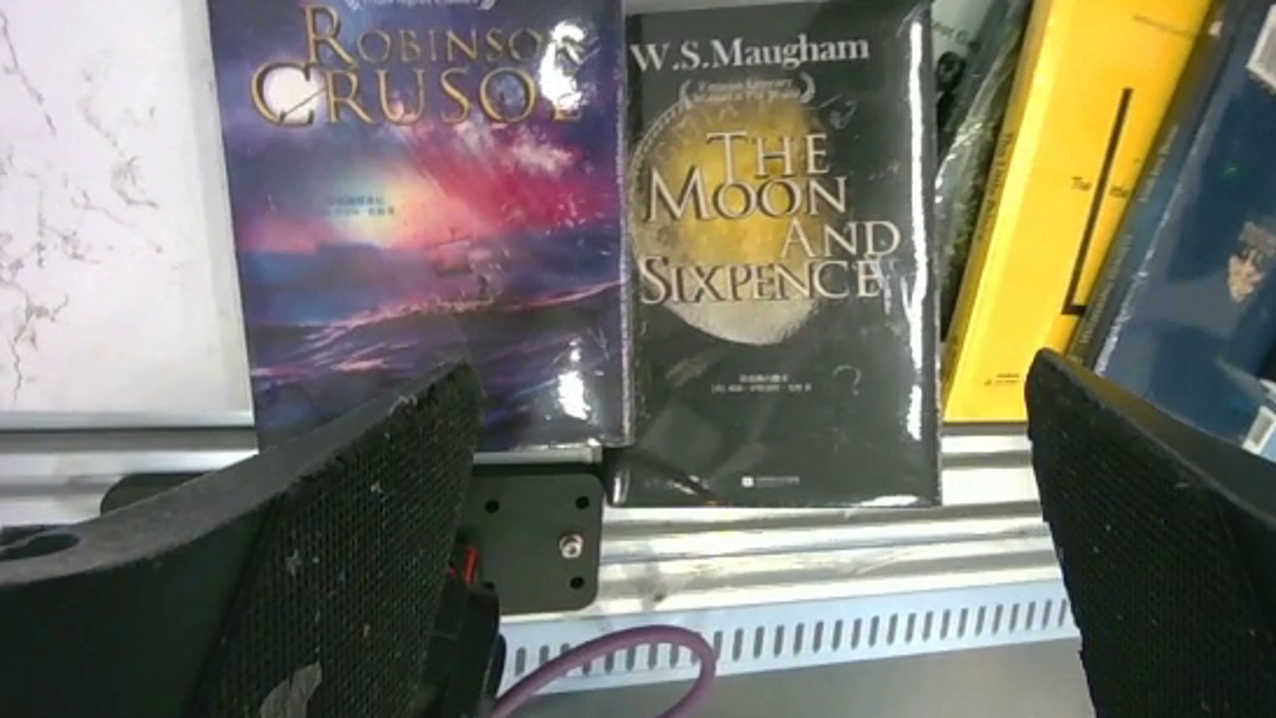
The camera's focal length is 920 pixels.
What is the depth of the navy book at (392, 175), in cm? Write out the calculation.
Actual size ≈ 14.8 cm
Endpoints: (229, 178), (620, 171)
Size in the image = sqrt((620 - 229)^2 + (178 - 171)^2) = 391 px
Distance from the camera = focal length * actual size / size in the image = 920 * 14.8 / 391 = 34.8 cm
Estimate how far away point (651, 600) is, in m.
0.447
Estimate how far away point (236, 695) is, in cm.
8.0
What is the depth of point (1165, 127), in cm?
42.6
